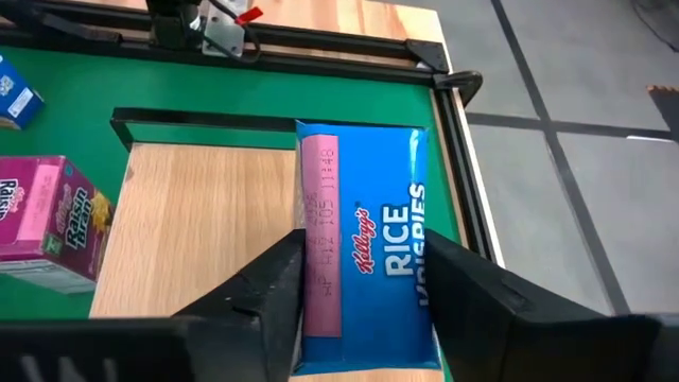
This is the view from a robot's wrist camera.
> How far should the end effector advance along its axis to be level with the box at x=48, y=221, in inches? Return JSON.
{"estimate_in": 4.1}
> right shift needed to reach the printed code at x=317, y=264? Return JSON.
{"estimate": false}
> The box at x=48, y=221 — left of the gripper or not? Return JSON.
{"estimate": true}
